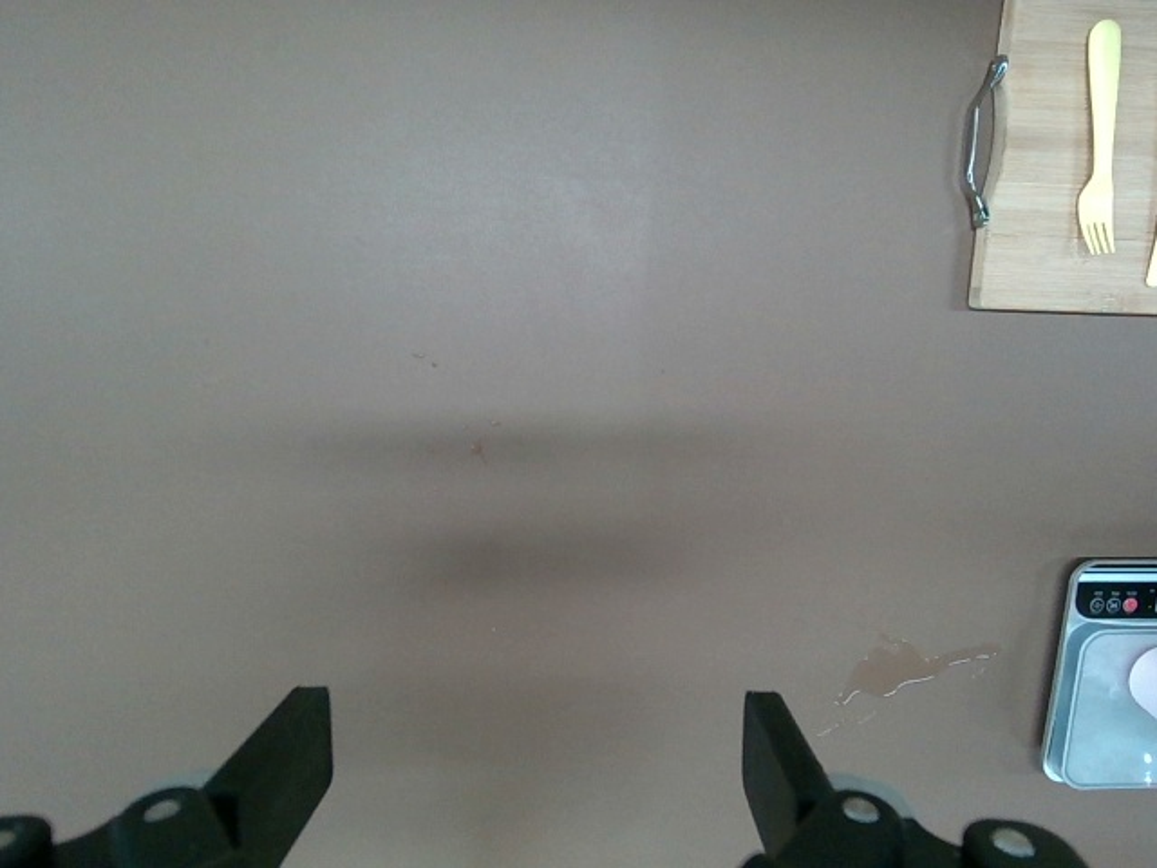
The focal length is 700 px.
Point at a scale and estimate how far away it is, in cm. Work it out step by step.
Location: (1103, 706)
Edge pixels: (1100, 561), (1100, 787)
Size in pixels = 787 - 561 = 226 px
Physical size ≈ 19.6 cm
Depth = focal length × physical size / size in pixels = 700 × 19.6 / 226 = 60.7 cm
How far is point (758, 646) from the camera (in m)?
0.582
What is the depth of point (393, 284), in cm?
51.0
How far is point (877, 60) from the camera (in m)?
0.503
